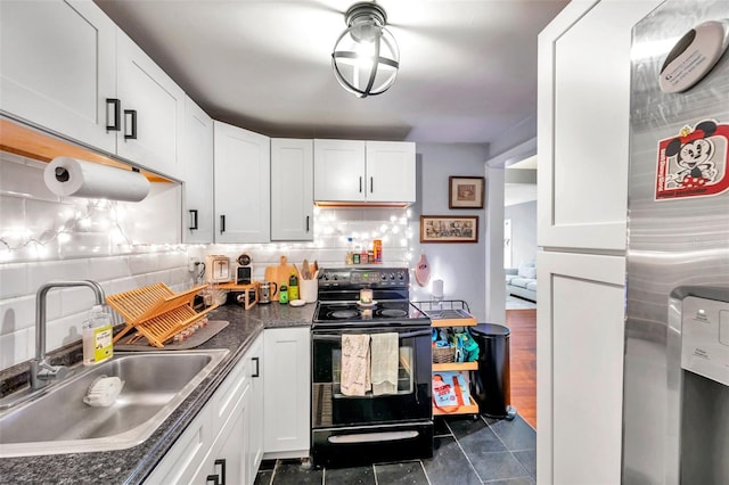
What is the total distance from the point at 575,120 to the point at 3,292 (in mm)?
1866

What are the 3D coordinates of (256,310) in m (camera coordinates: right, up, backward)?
(-0.78, -0.49, -2.20)

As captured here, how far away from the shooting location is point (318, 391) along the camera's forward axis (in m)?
1.92

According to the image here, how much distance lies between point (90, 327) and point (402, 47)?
1.85 metres

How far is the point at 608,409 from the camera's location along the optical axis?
2.34ft

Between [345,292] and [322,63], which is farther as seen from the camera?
[345,292]

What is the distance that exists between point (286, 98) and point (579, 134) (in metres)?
1.80

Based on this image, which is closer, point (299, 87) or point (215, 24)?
point (215, 24)

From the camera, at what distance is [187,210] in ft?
5.79

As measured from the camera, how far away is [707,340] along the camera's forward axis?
17.0 inches

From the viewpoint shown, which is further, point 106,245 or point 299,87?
point 299,87

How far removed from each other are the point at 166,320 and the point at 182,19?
140 cm

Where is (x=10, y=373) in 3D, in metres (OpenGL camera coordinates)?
(-1.17, -0.44, -1.01)

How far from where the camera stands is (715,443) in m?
0.45

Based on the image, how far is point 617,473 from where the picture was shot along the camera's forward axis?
2.29 feet

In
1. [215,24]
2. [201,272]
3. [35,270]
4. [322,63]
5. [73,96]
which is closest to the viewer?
[73,96]

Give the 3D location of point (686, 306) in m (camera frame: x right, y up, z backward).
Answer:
(0.50, -0.10, -0.47)

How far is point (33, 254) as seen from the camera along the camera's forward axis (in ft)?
3.72

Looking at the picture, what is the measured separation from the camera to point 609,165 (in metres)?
0.71

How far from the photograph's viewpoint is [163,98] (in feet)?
4.83

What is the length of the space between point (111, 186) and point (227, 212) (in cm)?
124

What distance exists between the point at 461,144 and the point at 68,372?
10.3 ft

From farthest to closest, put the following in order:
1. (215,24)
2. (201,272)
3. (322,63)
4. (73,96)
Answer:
(201,272)
(322,63)
(215,24)
(73,96)
